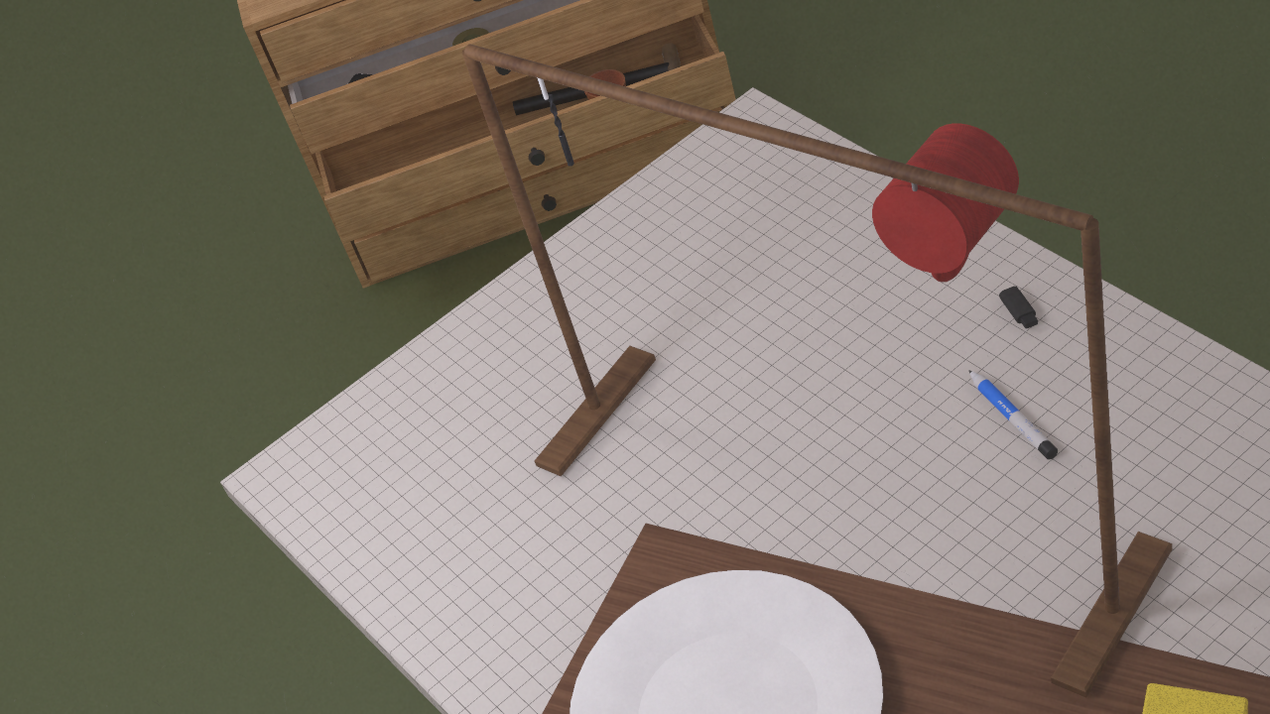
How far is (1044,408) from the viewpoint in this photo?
168.2 centimetres

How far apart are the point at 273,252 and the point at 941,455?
6.924ft

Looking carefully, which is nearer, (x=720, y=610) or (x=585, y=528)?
(x=720, y=610)

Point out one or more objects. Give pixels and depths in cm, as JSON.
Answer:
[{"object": "mug", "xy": [942, 216], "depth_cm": 128.3}, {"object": "marker", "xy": [1014, 416], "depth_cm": 166.7}]

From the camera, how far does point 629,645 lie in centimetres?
158.7

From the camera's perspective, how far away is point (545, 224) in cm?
341.5

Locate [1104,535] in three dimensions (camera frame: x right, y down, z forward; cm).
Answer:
(36.0, 13.6, 143.2)

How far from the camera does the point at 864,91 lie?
3472 mm

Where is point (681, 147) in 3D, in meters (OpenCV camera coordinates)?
(0.050, -0.228, 2.037)

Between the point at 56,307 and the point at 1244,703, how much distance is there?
268.8 centimetres

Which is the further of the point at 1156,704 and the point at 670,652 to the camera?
the point at 670,652

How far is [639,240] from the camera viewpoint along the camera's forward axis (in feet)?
6.399

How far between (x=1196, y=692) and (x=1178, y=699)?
0.048ft

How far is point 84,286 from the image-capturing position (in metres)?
3.586

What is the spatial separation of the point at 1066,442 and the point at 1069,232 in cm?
152.9

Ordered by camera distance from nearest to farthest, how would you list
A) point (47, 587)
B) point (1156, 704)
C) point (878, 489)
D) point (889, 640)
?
point (1156, 704), point (889, 640), point (878, 489), point (47, 587)

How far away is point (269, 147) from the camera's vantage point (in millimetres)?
3758

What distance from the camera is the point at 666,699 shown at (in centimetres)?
155.3
